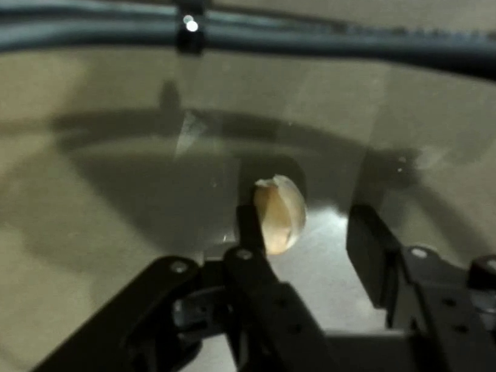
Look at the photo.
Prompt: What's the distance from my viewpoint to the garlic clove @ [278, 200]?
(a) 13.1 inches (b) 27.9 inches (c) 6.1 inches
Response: (c)

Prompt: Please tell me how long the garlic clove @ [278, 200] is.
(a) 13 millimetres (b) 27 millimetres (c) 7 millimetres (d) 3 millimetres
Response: (b)

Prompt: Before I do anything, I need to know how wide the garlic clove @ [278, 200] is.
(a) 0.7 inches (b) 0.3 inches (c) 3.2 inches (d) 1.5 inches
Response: (a)

